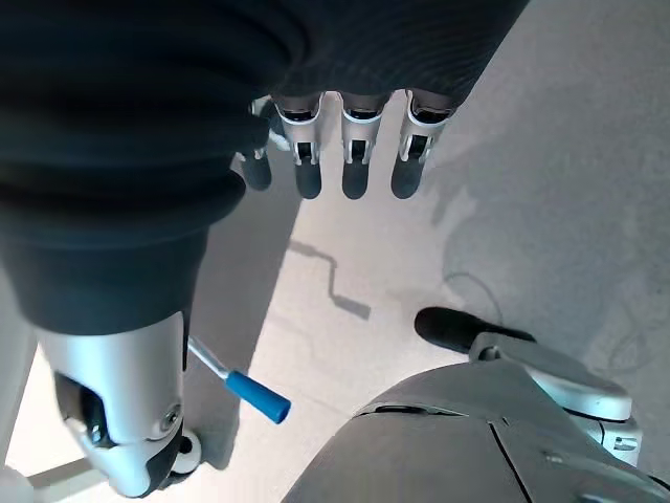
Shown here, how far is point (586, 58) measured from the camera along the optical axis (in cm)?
55.0

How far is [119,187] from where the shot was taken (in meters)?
0.055

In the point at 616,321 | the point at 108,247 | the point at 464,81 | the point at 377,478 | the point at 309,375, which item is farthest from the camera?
the point at 309,375

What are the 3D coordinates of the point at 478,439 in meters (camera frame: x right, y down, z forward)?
(0.067, 0.072, 0.138)

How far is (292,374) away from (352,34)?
26.14 inches

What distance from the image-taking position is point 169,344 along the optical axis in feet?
0.276

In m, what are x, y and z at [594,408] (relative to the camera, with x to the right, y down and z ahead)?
(0.234, 0.120, 0.280)

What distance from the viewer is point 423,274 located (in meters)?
0.606

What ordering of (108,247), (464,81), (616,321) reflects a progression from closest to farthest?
(108,247), (464,81), (616,321)

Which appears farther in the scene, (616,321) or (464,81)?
(616,321)

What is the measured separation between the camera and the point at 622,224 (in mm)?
512

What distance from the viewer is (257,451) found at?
68.5 centimetres

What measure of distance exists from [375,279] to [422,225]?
0.132 m

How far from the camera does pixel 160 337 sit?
8.2 centimetres

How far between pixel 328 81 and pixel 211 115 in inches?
1.58

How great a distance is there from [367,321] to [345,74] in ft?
1.889

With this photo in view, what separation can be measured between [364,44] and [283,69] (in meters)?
0.020

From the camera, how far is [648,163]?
1.657ft

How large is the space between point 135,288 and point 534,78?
737 mm

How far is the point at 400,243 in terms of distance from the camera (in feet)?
2.047

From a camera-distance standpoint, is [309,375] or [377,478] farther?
[309,375]

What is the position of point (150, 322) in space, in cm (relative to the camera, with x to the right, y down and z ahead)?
(-3.9, 1.3, 7.7)

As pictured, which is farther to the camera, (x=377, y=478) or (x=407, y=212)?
(x=407, y=212)
